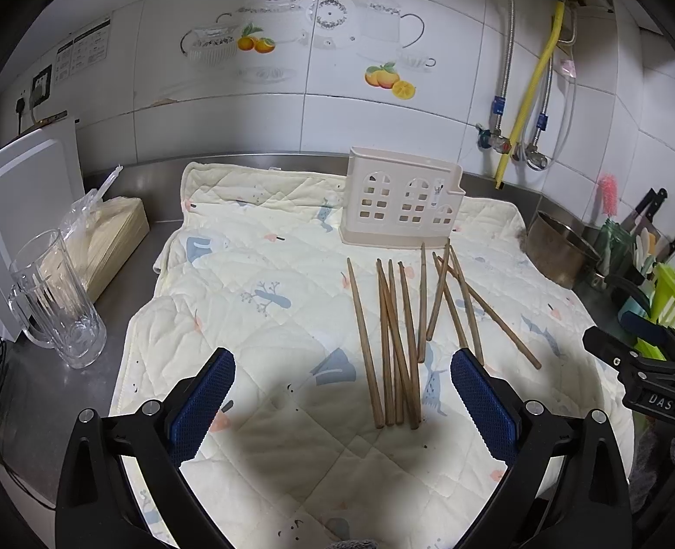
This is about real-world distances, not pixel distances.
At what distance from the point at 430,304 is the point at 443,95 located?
0.41m

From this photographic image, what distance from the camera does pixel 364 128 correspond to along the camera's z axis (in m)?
0.44

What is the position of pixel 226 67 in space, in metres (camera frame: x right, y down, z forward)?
(-0.190, -0.349, 0.323)

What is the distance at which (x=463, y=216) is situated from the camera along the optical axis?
530mm

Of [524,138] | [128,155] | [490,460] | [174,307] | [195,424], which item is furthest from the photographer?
[524,138]

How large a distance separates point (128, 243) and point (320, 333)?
347 mm

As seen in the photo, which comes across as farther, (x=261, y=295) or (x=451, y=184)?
(x=451, y=184)

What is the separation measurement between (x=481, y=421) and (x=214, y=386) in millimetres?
97

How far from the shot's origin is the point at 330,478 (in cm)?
15.7

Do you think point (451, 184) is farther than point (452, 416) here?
Yes

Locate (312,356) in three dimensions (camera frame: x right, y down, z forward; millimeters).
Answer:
(-24, 79, 248)

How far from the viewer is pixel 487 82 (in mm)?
388

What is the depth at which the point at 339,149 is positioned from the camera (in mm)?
458

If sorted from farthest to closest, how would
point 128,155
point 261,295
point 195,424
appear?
1. point 128,155
2. point 261,295
3. point 195,424

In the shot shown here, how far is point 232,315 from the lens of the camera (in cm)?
27.2

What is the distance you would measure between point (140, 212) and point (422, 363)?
493 millimetres

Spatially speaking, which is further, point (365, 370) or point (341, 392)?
point (365, 370)

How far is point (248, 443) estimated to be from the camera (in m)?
0.17

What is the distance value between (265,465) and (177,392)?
0.437 feet

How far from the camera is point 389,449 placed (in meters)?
0.18

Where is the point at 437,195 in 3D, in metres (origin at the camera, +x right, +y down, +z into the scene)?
(0.153, -0.121, 0.378)

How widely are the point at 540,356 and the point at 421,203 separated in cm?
28.0

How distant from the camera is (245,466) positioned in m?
0.15
